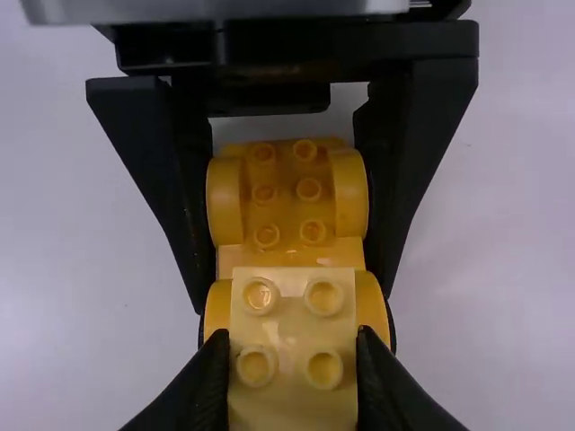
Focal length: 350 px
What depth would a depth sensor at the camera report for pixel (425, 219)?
14.8 cm
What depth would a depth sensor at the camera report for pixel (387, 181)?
10.6 cm
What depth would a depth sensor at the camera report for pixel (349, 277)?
9.0 cm
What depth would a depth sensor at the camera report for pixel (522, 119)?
16.3 cm
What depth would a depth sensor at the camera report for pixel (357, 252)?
11.7 cm
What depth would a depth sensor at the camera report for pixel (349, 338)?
8.6 cm
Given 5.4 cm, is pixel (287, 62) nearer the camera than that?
no
